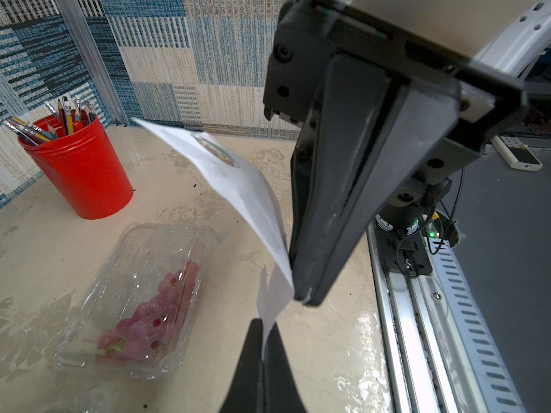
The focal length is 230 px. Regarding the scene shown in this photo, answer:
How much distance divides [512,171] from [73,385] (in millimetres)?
842

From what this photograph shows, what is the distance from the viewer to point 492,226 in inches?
16.79

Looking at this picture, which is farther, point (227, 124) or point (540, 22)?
point (227, 124)

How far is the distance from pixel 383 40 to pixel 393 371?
0.322m

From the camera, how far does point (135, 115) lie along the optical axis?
28.71 inches

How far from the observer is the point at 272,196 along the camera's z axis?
0.108 m

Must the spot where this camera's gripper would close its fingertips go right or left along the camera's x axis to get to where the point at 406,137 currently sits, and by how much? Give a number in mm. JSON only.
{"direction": "right", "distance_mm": 48}

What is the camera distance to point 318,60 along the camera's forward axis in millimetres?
91

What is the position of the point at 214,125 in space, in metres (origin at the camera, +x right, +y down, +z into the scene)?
(-0.191, -0.236, 0.702)

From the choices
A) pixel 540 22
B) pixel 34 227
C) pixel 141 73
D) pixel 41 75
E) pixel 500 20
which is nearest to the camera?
pixel 500 20

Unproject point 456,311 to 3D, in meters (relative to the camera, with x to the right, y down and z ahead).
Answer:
(0.243, 0.132, 0.326)

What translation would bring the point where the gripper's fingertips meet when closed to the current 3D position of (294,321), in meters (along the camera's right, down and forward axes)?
(0.028, 0.094, 0.215)

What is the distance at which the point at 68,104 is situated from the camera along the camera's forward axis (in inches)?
13.76

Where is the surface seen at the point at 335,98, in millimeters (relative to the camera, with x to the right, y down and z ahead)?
(21, -35, 80)

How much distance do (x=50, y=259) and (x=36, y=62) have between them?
17.98 inches

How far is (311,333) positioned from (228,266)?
14.9 cm

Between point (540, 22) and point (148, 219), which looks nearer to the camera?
point (540, 22)

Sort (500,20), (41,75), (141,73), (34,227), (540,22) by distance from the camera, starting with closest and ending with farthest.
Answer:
(500,20), (540,22), (34,227), (41,75), (141,73)

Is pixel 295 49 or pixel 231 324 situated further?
pixel 231 324

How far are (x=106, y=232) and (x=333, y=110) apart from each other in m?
0.467

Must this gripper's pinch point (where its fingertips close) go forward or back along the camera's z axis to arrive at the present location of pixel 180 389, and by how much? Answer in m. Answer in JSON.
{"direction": "forward", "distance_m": 0.162}

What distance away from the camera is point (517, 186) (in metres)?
0.498

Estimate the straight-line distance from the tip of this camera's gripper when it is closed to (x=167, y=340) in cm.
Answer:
22.8

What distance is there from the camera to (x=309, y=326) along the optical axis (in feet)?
1.009

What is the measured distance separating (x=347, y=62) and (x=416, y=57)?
0.104ft

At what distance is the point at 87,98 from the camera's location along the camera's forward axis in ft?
2.080

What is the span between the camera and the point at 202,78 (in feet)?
2.018
